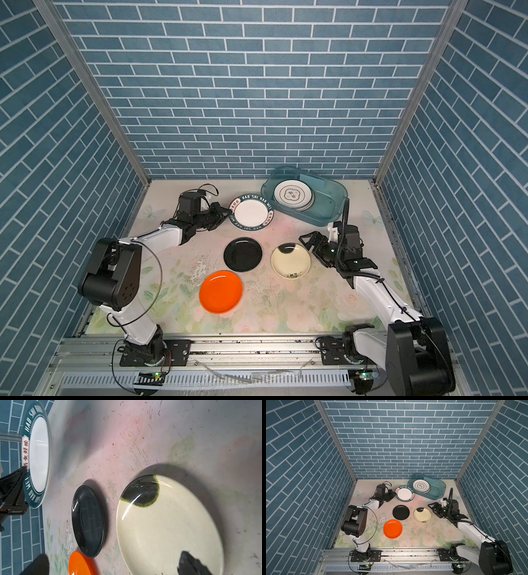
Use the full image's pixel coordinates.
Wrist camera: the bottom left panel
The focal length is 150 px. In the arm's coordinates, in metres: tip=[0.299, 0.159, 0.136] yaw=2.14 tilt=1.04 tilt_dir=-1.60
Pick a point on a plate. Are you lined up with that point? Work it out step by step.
Plate: pixel (38, 456)
Spot straight below the gripper: (196, 525)
Gap right in the image ≈ -0.241 m
Gap up in the image ≈ 0.093 m
Image right, in the arm's axes = (cos(yaw), sin(yaw)) = (cos(2.14), sin(2.14)) = (-0.539, 0.842)
Image up, in the arm's axes = (-sin(yaw), cos(yaw)) = (-0.842, -0.539)
Move = gap right * image right + gap up * image up = -0.241 * (-0.539, 0.842) + 0.093 * (-0.842, -0.539) = (0.052, -0.253) m
Goal = tip + move = (0.299, 0.159) + (0.052, -0.253) = (0.351, -0.094) m
Distance to move = sqrt(0.052^2 + (-0.253)^2) = 0.258 m
Lined up (within 0.02 m)? 0.258 >= 0.02, so no
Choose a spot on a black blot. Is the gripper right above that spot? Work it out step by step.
Black blot: pixel (142, 492)
Spot straight below the gripper: (196, 525)
Gap right in the image ≈ -0.070 m
Gap up in the image ≈ 0.032 m
Image right, in the arm's axes = (cos(yaw), sin(yaw)) = (cos(2.14), sin(2.14)) = (-0.539, 0.842)
Image up, in the arm's axes = (-sin(yaw), cos(yaw)) = (-0.842, -0.539)
Move = gap right * image right + gap up * image up = -0.070 * (-0.539, 0.842) + 0.032 * (-0.842, -0.539) = (0.011, -0.076) m
Goal = tip + move = (0.299, 0.159) + (0.011, -0.076) = (0.310, 0.083) m
Distance to move = sqrt(0.011^2 + (-0.076)^2) = 0.077 m
Lined up (within 0.02 m)? 0.077 >= 0.02, so no
